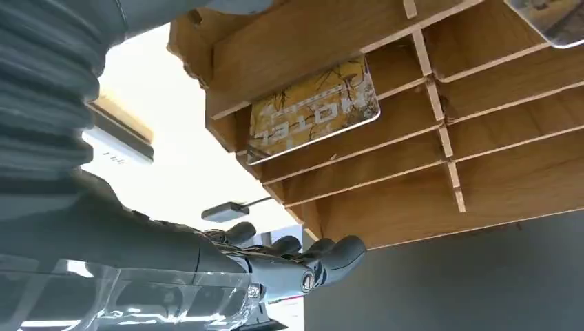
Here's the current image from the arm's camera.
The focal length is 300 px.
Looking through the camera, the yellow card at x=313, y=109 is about 11.6 cm away.
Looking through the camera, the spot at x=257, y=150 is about 11.9 cm away.
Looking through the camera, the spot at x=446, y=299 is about 25.3 cm away.
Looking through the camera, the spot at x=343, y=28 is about 12.7 cm away.
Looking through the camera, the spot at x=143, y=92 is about 24.4 cm away.
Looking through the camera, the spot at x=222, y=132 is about 15.9 cm away.
